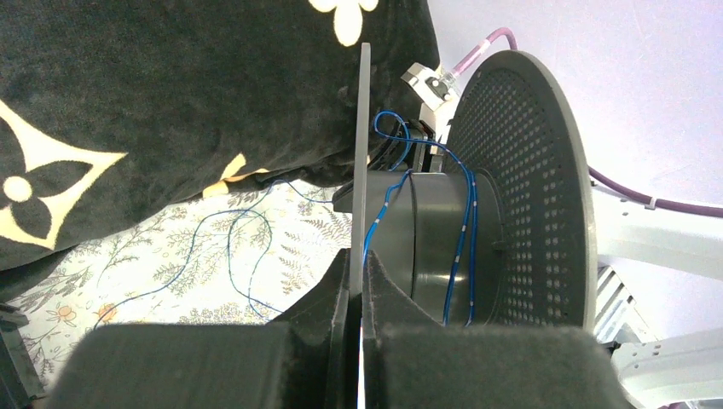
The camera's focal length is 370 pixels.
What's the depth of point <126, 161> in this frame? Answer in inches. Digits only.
13.2
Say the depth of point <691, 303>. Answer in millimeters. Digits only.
670
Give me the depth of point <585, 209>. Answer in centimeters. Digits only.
10.1
